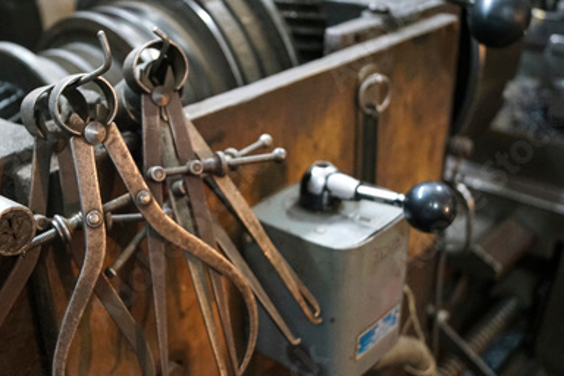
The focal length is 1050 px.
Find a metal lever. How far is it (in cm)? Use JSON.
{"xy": [413, 203], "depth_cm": 58.3}
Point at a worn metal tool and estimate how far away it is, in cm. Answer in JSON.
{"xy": [96, 243], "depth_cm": 51.8}
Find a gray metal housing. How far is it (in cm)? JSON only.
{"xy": [338, 282], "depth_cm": 61.6}
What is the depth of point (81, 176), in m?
0.52
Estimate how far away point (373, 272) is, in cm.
62.6
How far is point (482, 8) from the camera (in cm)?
68.3
